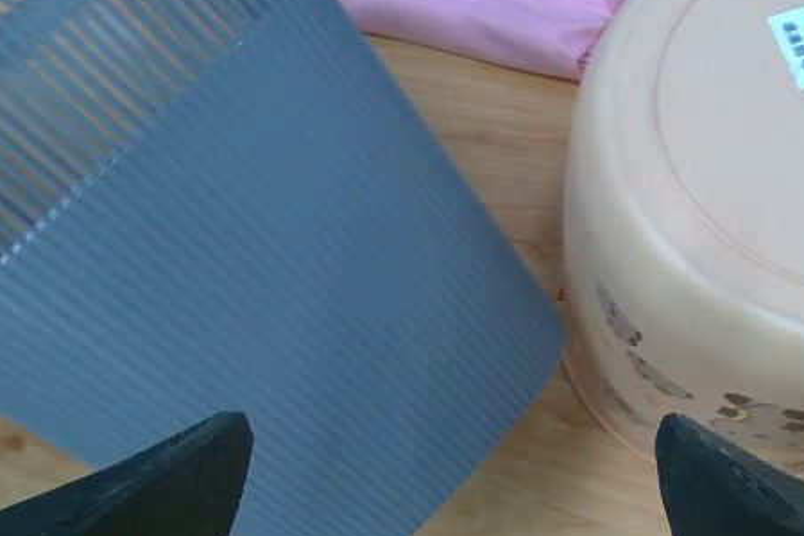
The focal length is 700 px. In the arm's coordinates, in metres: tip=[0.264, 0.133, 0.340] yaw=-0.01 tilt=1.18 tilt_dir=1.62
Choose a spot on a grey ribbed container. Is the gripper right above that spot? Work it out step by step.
Grey ribbed container: pixel (188, 212)
Spot straight below the gripper: (538, 521)
Gap right in the image ≈ -0.107 m
Gap up in the image ≈ 0.092 m
Image right, in the arm's axes = (cos(yaw), sin(yaw)) = (cos(-0.01), sin(-0.01)) = (1.000, -0.010)
Image up, in the arm's axes = (-sin(yaw), cos(yaw)) = (0.010, 1.000)
Move = gap right * image right + gap up * image up = -0.107 * (1.000, -0.010) + 0.092 * (0.010, 1.000) = (-0.106, 0.093) m
Target = tip + move = (0.264, 0.133) + (-0.106, 0.093) = (0.158, 0.226) m
Length of the move = sqrt((-0.106)^2 + 0.093^2) = 0.141 m
Lined up (within 0.02 m)? 0.141 >= 0.02, so no
